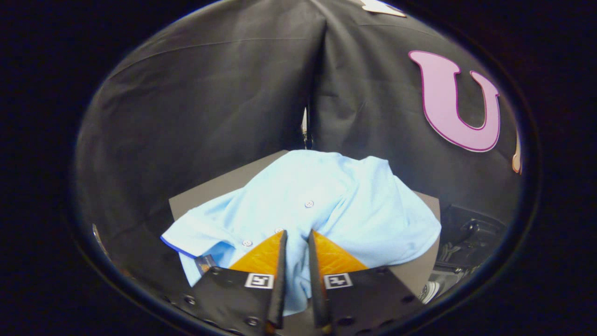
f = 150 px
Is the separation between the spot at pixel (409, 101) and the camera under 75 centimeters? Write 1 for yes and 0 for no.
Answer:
1
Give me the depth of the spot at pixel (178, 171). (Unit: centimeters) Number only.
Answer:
35.6
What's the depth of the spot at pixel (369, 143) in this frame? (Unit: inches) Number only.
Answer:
18.8
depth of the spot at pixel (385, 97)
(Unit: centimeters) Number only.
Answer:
35.9
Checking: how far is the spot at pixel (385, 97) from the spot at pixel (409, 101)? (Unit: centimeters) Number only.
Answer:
7.9
